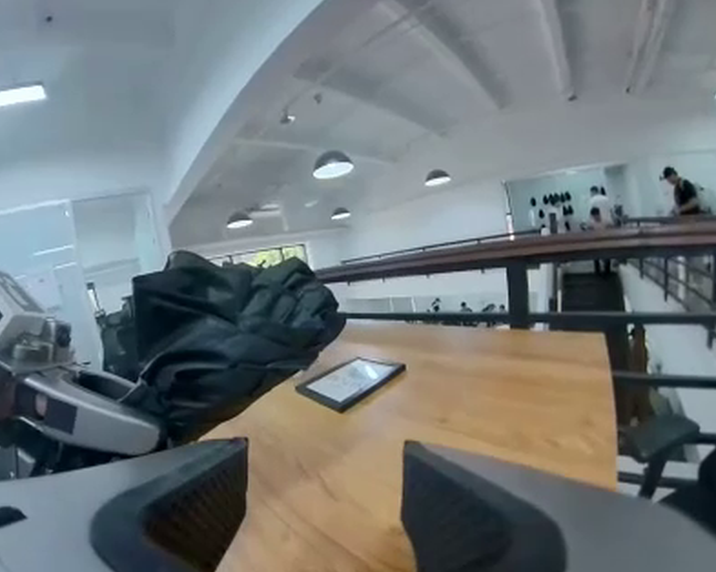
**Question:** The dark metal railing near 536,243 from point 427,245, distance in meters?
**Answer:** Roughly 5.97 m in a straight line.

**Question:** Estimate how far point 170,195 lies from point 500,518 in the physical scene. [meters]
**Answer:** Around 3.53 m.

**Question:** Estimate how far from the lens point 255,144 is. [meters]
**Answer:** It's about 4.16 m away.

